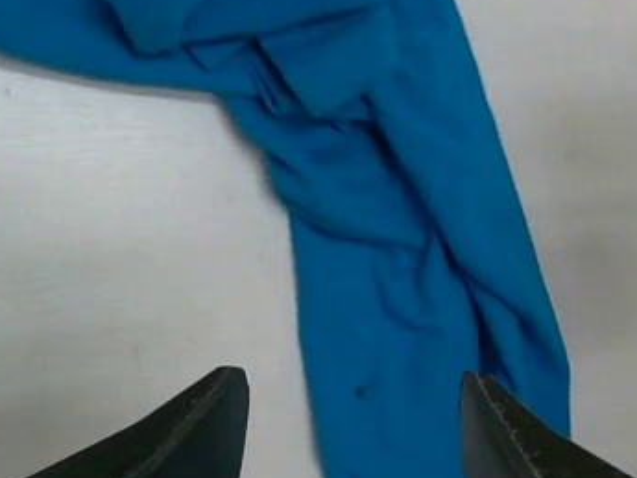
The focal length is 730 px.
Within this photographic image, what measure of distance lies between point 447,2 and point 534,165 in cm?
11.0

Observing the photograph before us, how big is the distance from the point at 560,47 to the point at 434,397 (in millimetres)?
206

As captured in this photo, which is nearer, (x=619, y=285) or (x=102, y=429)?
(x=102, y=429)

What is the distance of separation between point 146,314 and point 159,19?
11.9 cm

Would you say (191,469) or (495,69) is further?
(495,69)

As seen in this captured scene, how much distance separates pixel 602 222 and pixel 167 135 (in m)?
0.271

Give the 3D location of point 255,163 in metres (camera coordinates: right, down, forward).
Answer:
(-0.027, -0.033, 0.328)

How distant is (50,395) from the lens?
0.298m

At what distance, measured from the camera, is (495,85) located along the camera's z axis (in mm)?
385

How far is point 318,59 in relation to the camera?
308mm

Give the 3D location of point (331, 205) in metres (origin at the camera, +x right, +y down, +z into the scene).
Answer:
(0.007, -0.015, 0.337)

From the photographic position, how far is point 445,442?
0.388m

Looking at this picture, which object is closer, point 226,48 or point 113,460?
point 113,460

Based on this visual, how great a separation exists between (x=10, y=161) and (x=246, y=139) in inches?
3.73

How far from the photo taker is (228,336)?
331 mm

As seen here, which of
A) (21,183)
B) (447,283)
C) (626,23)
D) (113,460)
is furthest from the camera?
(626,23)

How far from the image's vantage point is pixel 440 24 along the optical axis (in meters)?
0.342

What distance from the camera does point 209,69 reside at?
0.983ft

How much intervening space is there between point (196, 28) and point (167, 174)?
61 millimetres

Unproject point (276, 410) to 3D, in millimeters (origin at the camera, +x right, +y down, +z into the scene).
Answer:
(-20, 83, 347)

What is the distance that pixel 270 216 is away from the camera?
1.096ft

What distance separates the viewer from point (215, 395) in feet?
0.406

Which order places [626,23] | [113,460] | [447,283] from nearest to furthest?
[113,460], [447,283], [626,23]
